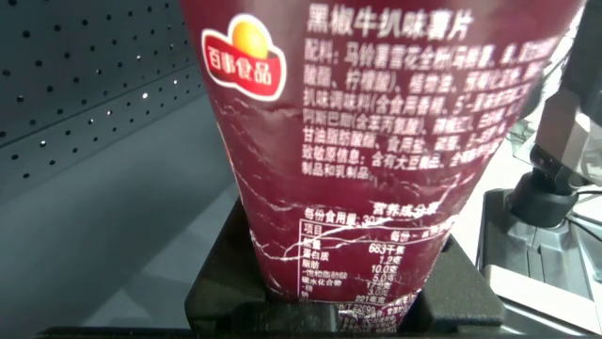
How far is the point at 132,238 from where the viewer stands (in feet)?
0.939

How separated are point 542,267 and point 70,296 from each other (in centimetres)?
55.8

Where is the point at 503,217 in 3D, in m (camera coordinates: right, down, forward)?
(0.322, 0.069, 0.498)

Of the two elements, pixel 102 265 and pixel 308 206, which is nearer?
pixel 308 206

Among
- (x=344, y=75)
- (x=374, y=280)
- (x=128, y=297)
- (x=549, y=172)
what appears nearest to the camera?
(x=344, y=75)

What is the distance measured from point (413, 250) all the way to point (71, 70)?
13.85 inches

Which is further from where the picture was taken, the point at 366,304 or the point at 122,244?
the point at 122,244

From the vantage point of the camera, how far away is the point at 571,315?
1.268 feet

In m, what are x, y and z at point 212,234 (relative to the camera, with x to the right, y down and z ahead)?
(-0.092, 0.060, 0.312)

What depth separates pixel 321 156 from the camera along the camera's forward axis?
46 millimetres

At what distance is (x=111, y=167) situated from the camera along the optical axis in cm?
34.1

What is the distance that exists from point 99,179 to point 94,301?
13.7 centimetres

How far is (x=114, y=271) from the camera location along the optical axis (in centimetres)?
26.0

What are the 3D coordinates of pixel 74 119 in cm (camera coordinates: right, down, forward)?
(-23.2, -5.7, 31.1)

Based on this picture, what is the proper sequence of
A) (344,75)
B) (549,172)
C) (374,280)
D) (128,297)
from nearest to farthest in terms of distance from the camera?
(344,75) → (374,280) → (128,297) → (549,172)

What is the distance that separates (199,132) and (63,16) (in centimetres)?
19.1

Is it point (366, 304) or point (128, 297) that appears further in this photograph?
point (128, 297)

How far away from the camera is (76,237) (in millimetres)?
274

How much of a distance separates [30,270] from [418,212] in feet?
1.030

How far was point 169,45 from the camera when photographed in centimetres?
38.5

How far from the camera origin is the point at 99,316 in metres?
0.233

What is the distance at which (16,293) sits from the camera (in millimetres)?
231

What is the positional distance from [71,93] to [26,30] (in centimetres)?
6.4
